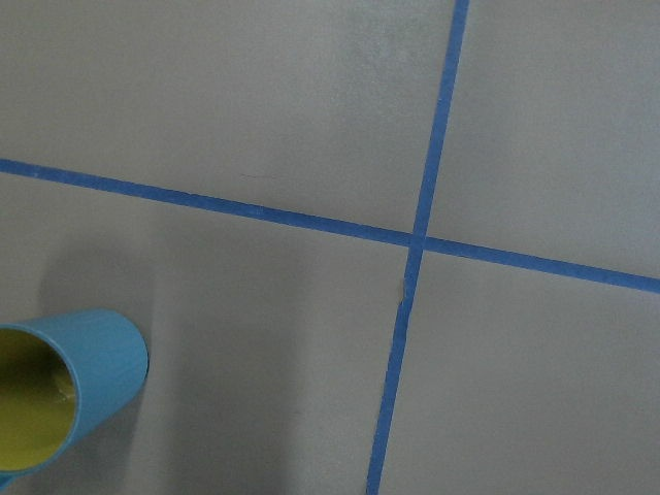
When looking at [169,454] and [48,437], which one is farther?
[169,454]

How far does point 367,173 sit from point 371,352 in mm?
130

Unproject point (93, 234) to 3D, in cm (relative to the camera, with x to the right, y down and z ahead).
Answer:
(-17.5, -0.8, 35.1)

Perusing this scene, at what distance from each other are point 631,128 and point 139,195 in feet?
1.19

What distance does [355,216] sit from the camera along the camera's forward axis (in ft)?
1.14

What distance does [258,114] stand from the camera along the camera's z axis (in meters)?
0.35

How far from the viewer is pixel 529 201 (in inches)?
13.55

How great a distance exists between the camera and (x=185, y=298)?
349 mm

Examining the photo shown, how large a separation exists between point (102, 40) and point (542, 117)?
1.076ft

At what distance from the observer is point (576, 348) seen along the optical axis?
34.3 cm

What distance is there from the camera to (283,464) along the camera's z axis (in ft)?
1.14

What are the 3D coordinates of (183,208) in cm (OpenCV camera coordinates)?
(-10.9, -2.7, 35.0)

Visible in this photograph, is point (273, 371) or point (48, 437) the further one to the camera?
point (273, 371)

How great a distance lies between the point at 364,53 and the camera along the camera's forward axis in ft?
1.14

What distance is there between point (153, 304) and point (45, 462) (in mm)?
122

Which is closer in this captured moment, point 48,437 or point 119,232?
point 48,437

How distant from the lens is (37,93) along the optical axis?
35.3cm

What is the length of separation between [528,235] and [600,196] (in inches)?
2.33

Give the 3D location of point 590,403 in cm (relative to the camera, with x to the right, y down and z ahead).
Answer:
(18.6, 11.3, 34.2)

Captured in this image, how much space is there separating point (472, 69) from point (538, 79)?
0.158ft

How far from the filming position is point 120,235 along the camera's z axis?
35.1 cm
